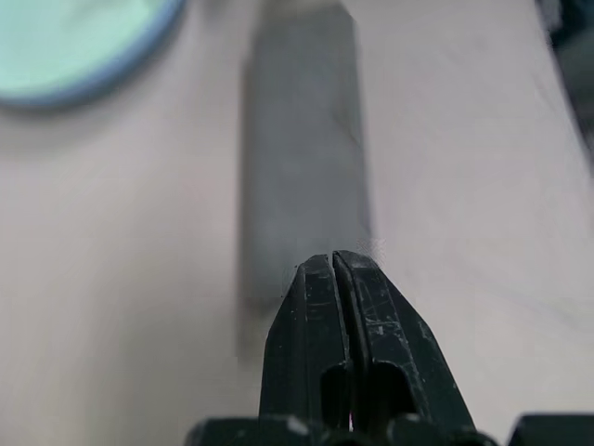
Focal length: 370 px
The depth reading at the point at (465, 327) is 15.6 cm.
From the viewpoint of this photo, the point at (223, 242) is 18.7 cm away.
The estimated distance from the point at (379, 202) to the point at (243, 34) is 13.8 cm.
